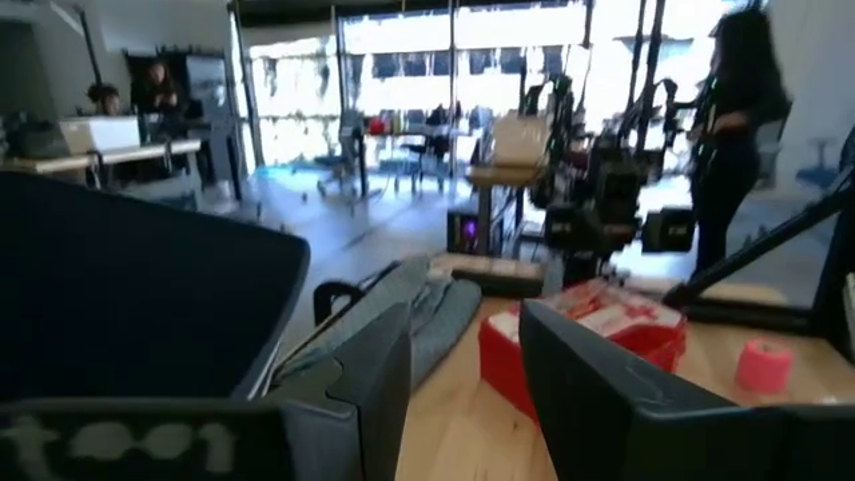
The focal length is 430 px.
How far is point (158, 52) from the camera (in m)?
3.875
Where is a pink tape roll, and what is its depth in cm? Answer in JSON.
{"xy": [764, 366], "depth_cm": 53.7}
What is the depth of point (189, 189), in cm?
358.1
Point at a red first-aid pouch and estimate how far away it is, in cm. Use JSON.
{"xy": [631, 319], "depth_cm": 55.8}
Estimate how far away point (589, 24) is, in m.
4.286
